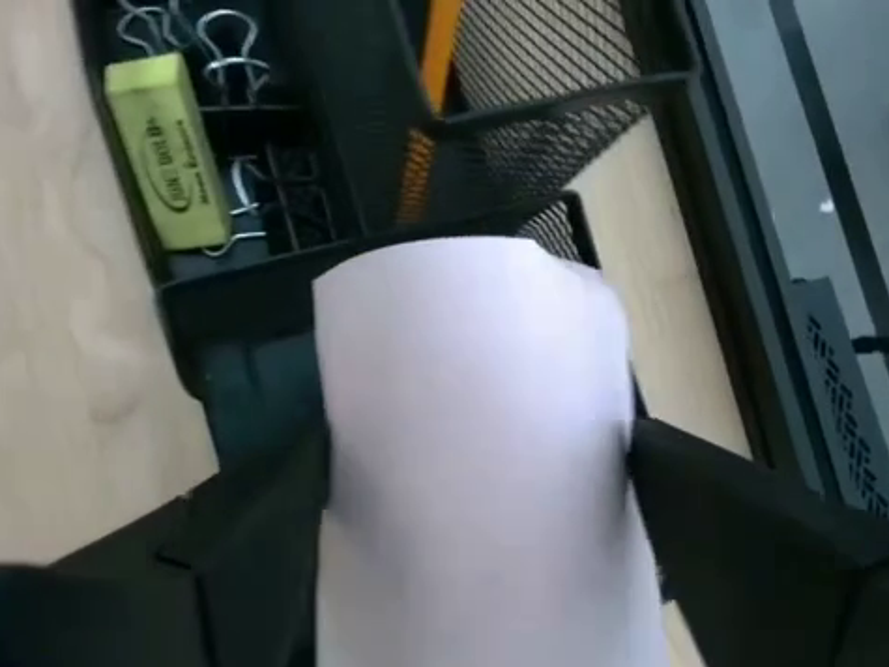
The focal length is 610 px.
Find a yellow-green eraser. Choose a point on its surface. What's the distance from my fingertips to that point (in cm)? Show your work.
Where the fingertips would meet: at (477, 444), depth: about 10.9 cm
Yellow-green eraser: at (163, 152), depth: about 15.8 cm
Forward = object depth - fingertip depth = 15.8 - 10.9 = 4.9 cm
Right of the fingertips: about -7.7 cm
Down from the fingertips: about -6.8 cm
Total distance = sqrt(forward^2 + right^2 + down^2) = sqrt(4.9^2 + (-7.7)^2 + (-6.8)^2) = 11.4 cm
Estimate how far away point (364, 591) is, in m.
0.10
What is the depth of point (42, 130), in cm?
17.5
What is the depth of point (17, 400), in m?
0.16
